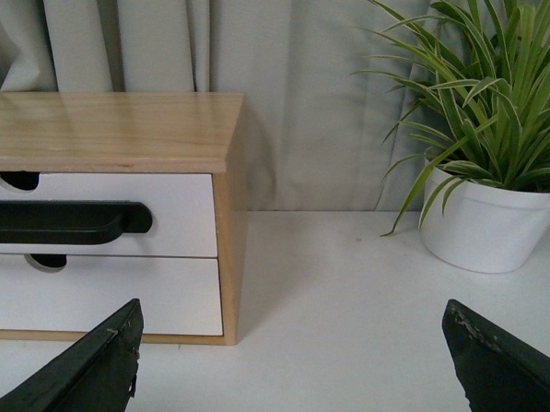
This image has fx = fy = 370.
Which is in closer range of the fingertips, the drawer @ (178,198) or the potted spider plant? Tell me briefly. Looks like the drawer.
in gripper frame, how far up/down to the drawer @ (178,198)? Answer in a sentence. Move the gripper 5.9 cm down.
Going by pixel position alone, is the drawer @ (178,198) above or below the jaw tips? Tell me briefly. The drawer @ (178,198) appears above the jaw tips in the camera image.
